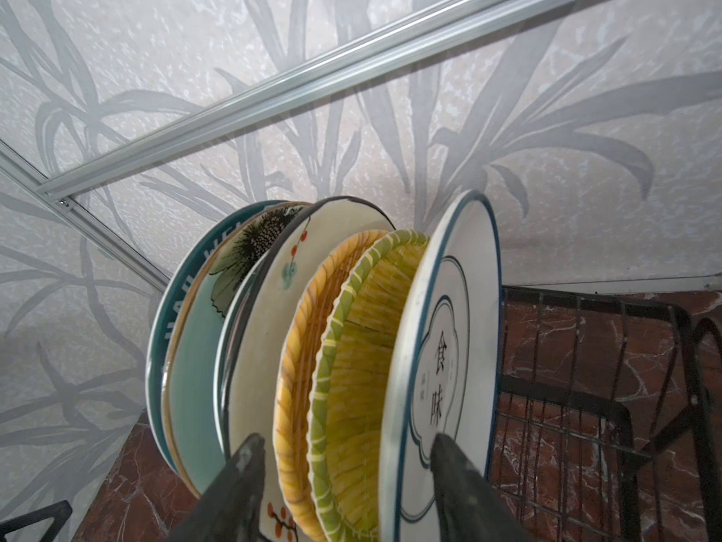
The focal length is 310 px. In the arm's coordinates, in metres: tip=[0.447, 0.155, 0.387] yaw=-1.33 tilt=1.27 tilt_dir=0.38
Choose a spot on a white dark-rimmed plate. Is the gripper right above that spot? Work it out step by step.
White dark-rimmed plate: at (443, 377)
Going straight down, the gripper lands at: (408, 497)
Gap right in the picture ~ 0.028 m
Gap up in the picture ~ 0.055 m
Picture right, in the arm's axes = (cos(yaw), sin(yaw)) = (cos(-1.33), sin(-1.33)) = (0.238, -0.971)
Picture up, in the arm's axes = (-sin(yaw), cos(yaw)) = (0.971, 0.238)
Move = gap right * picture right + gap up * picture up = 0.028 * (0.238, -0.971) + 0.055 * (0.971, 0.238) = (0.060, -0.014) m
Goal = tip + move = (0.447, 0.155) + (0.060, -0.014) = (0.507, 0.141) m
Distance to move = sqrt(0.060**2 + (-0.014)**2) = 0.062 m
Lined up (within 0.02 m)? 0.062 >= 0.02, so no
